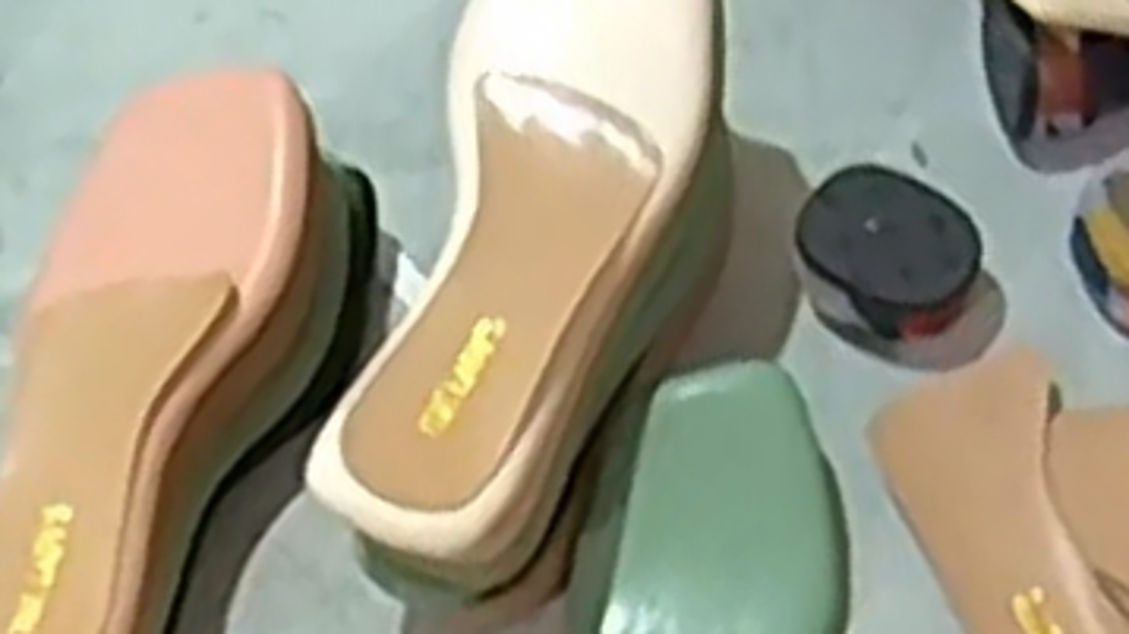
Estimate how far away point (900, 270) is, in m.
0.712
